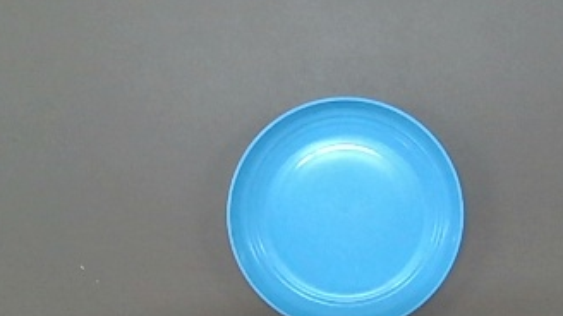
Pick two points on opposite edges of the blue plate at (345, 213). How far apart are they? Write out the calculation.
Physical size ≈ 19.7 cm
Opposite edges: (227, 215), (464, 215)
Size in the image = 464 - 227 = 237 px
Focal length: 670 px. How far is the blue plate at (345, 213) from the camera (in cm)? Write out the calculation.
Distance = focal length · physical size / size in the image = 670 · 19.7 / 237 = 55.7 cm
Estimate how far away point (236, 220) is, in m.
0.557
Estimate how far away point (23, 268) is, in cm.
58.9
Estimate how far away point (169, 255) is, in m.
0.584
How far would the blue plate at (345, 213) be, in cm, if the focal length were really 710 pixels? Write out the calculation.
Distance = focal length · physical size / size in the image = 710 · 19.7 / 237 = 59.0 cm
